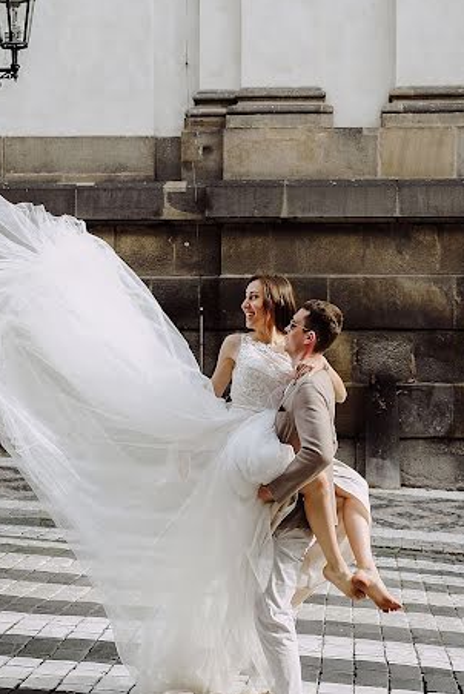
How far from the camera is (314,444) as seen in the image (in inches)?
192

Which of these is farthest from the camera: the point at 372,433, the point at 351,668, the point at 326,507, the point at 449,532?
the point at 372,433

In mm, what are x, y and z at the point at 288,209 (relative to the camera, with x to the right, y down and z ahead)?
(615, -1508, 14091)

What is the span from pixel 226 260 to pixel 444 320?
8.23ft

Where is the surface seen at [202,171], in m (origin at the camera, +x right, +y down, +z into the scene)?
(-0.34, -2.00, 14.65)

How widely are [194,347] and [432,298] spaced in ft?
8.85

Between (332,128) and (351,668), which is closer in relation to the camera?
(351,668)

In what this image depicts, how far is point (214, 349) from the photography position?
14.4m

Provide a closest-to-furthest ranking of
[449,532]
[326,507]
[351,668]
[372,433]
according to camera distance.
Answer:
[326,507], [351,668], [449,532], [372,433]

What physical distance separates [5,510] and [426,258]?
5640 millimetres

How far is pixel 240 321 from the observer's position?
14.2 meters

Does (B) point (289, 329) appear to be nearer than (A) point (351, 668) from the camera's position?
Yes

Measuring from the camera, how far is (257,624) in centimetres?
504

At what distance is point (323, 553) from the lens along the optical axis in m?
5.21

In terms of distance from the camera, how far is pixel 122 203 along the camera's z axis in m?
14.5

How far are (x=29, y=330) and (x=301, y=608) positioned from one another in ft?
9.82

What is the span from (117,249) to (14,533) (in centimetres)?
519

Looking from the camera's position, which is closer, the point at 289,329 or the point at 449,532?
the point at 289,329

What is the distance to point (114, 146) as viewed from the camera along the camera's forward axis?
15.0 meters

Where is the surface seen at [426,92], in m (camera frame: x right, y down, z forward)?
(2.16, -2.83, 14.32)

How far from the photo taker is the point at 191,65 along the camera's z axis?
15.0 meters

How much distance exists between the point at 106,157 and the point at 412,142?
11.6ft

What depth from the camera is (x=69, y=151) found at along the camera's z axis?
590 inches
